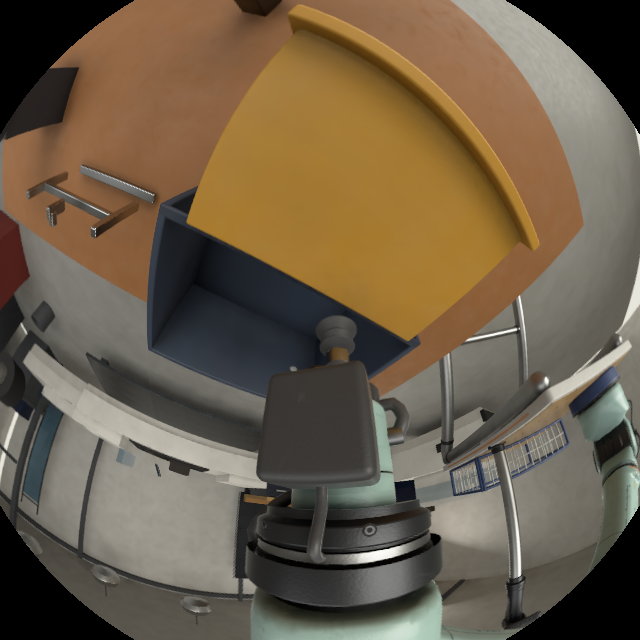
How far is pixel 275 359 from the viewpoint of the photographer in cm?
33.8

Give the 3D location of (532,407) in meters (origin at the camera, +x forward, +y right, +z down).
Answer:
(0.249, 0.385, 0.158)

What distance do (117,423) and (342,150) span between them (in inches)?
111.41

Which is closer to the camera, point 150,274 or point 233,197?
point 233,197

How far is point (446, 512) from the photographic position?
12.250 feet

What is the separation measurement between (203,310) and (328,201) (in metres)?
0.277

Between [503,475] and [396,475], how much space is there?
307.7 cm

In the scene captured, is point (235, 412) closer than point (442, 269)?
No

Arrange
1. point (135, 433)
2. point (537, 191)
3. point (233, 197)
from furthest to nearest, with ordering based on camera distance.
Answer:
point (135, 433)
point (537, 191)
point (233, 197)

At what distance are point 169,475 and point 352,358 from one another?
591.2 centimetres

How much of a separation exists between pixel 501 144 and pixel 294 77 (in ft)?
1.016

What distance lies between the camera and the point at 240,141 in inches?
3.30

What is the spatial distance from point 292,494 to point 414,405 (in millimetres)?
2747

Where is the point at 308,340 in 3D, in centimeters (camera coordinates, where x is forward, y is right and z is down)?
(41.0, -2.1, 3.8)

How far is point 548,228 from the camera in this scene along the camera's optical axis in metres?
0.231

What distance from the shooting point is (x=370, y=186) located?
103 millimetres

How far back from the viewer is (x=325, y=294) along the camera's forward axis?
154 mm

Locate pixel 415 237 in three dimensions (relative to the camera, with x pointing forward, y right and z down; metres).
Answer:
(0.122, 0.059, -0.051)

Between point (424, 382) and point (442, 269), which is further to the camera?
point (424, 382)

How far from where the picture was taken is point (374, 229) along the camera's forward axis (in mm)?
120

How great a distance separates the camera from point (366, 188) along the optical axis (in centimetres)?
10.3

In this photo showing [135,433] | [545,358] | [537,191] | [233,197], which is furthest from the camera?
[545,358]

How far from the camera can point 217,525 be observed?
3.226 meters
